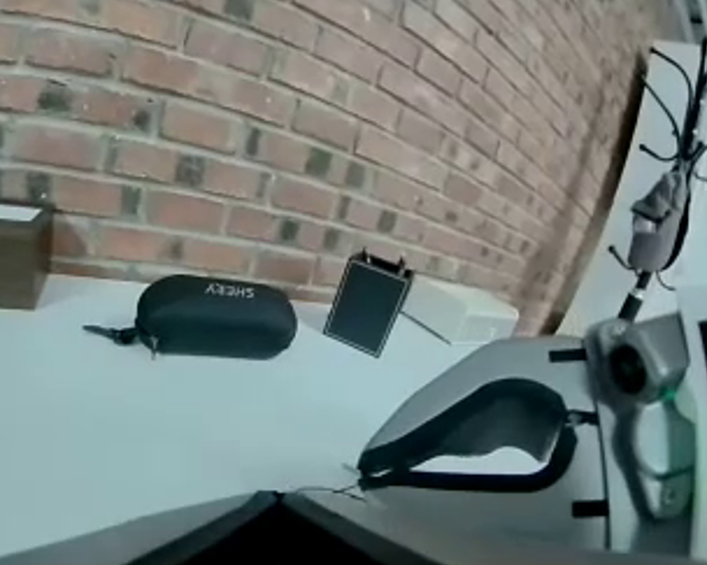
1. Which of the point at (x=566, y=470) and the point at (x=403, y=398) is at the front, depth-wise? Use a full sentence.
From the camera's viewpoint, the closer of the point at (x=566, y=470) and the point at (x=403, y=398) is the point at (x=566, y=470).
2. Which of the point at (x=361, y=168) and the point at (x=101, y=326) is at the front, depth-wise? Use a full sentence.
From the camera's viewpoint, the closer of the point at (x=361, y=168) and the point at (x=101, y=326) is the point at (x=101, y=326).
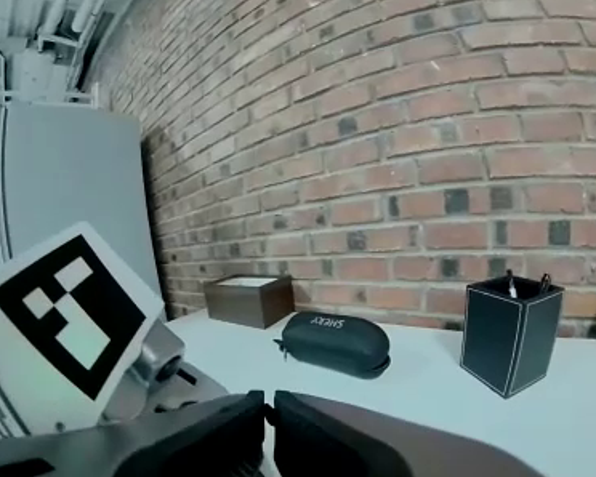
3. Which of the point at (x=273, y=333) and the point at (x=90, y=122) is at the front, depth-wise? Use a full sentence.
From the camera's viewpoint, the closer of the point at (x=273, y=333) and the point at (x=90, y=122) is the point at (x=273, y=333).
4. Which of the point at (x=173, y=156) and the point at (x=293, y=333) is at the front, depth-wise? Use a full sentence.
From the camera's viewpoint, the closer of the point at (x=173, y=156) and the point at (x=293, y=333) is the point at (x=293, y=333).
